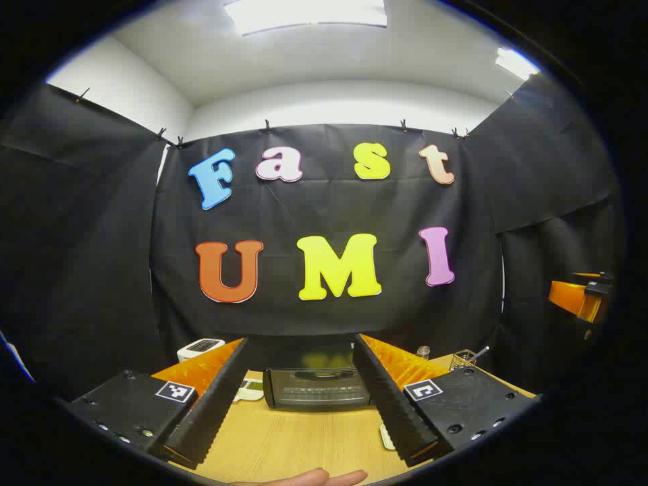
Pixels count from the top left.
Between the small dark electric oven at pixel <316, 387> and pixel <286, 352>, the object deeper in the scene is pixel <286, 352>.
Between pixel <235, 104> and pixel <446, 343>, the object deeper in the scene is pixel <235, 104>.
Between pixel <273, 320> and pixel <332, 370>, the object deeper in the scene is pixel <273, 320>.
